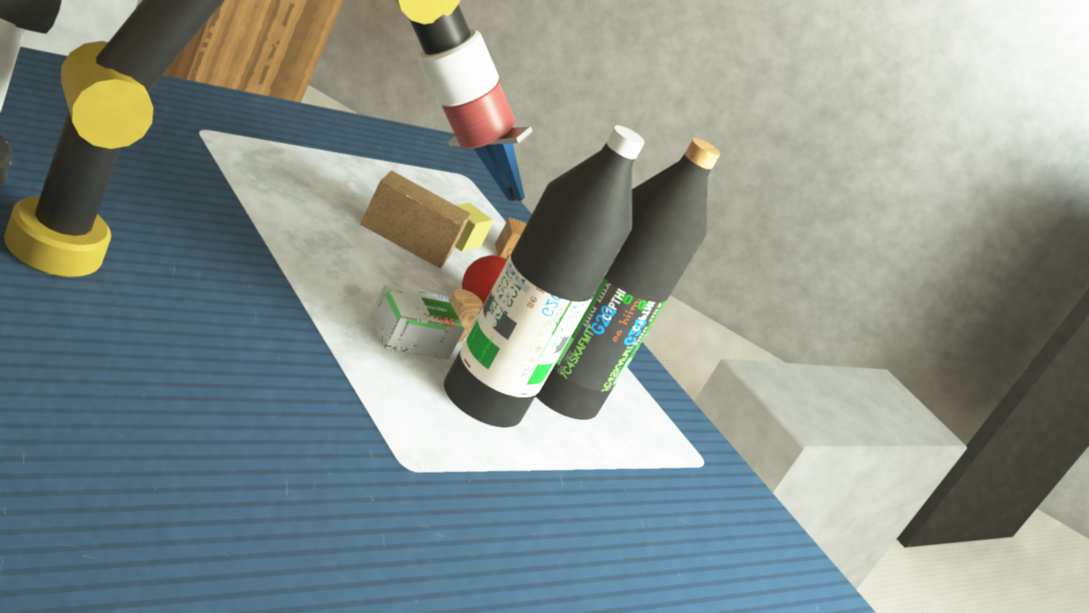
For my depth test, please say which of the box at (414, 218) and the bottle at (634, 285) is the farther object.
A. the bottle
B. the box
B. the box

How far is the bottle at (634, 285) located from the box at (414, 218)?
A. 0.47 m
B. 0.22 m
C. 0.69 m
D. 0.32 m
D. 0.32 m

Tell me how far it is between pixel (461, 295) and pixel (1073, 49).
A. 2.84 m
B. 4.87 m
A. 2.84 m

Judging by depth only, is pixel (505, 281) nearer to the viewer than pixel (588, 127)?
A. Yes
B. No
A. Yes

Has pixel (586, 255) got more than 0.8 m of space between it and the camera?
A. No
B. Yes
B. Yes

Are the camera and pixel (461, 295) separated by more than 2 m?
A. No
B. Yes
A. No

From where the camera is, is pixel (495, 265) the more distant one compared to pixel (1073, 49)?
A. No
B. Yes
A. No

